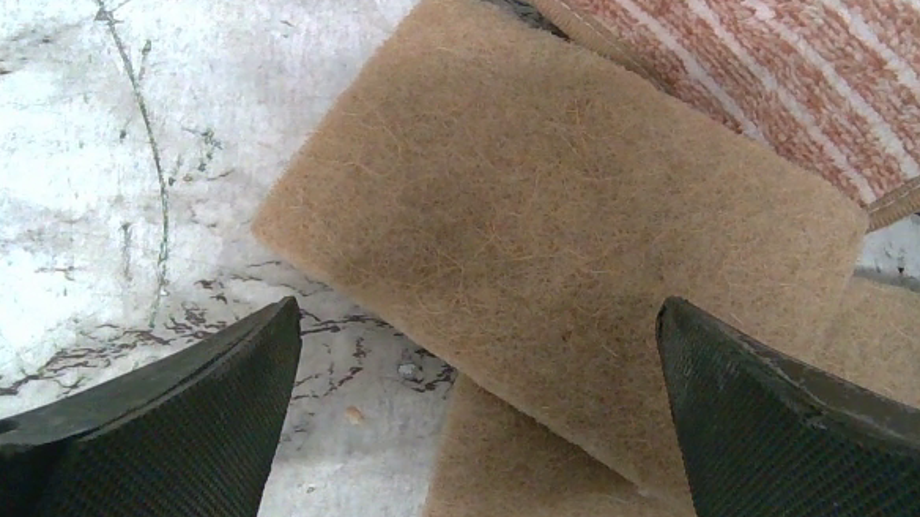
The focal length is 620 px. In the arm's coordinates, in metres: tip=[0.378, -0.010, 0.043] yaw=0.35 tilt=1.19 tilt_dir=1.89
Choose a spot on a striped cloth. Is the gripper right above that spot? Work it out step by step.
Striped cloth: at (805, 0)
Spot straight below the gripper: (463, 330)
Gap right in the image ≈ 0.095 m
Gap up in the image ≈ 0.089 m
Image right, in the arm's axes = (cos(yaw), sin(yaw)) = (cos(0.35), sin(0.35)) = (0.939, 0.343)
Image up, in the arm's axes = (-sin(yaw), cos(yaw)) = (-0.343, 0.939)
Move = gap right * image right + gap up * image up = 0.095 * (0.939, 0.343) + 0.089 * (-0.343, 0.939) = (0.059, 0.116) m
Goal = tip + move = (0.378, -0.010) + (0.059, 0.116) = (0.437, 0.106) m
Length of the move = sqrt(0.059^2 + 0.116^2) = 0.130 m
Lined up (within 0.02 m)? 0.130 >= 0.02, so no
